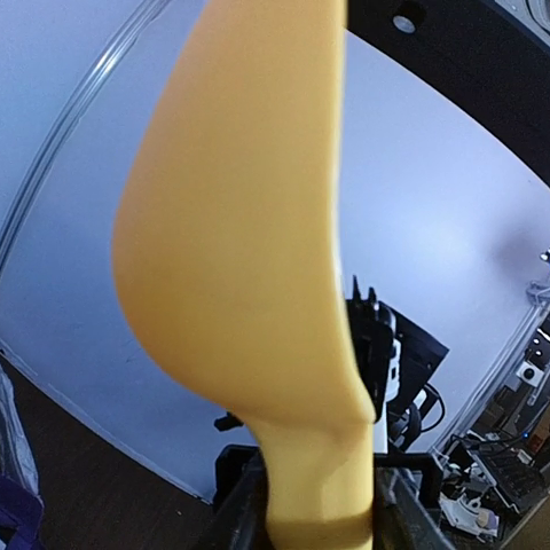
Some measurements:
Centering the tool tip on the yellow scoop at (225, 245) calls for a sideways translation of 1.7 cm to the left.
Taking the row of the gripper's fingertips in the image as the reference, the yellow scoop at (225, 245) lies above it.
